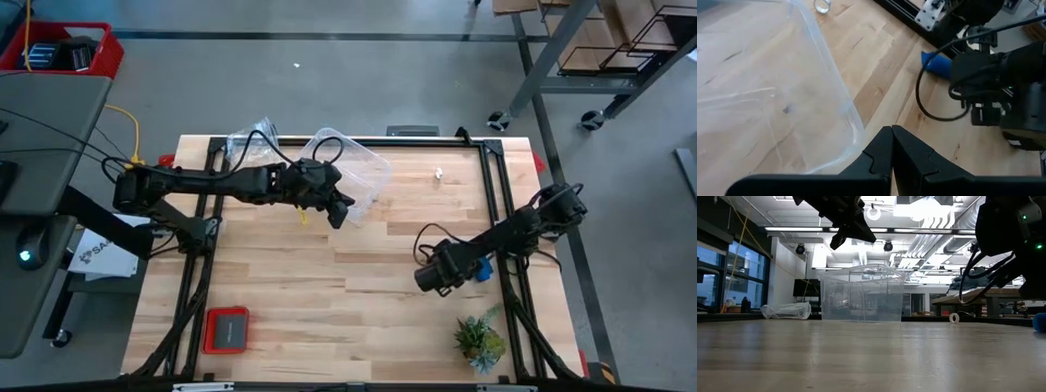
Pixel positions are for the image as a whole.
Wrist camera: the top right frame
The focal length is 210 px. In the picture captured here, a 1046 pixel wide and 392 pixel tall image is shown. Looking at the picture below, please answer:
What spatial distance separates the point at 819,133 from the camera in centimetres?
31.2

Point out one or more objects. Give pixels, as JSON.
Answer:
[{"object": "small white ring", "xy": [821, 5]}]

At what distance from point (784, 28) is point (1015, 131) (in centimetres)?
40.5

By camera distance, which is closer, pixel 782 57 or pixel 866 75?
pixel 782 57

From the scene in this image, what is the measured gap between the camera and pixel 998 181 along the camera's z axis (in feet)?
0.11

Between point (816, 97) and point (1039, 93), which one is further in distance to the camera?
point (816, 97)

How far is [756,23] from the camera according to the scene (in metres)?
0.36

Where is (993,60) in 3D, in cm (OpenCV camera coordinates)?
(18.8, -5.8, 31.7)

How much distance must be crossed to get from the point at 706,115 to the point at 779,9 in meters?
0.23

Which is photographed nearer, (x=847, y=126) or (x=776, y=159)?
(x=776, y=159)

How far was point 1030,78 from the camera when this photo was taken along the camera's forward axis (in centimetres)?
26.5

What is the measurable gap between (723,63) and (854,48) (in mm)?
225

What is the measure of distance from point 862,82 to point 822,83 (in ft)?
0.25

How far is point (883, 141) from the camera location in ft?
0.27

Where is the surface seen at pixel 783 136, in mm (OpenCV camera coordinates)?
(-123, 54, 289)

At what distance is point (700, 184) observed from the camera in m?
0.23

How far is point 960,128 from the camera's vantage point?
437 mm

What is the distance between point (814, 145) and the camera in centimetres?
30.1
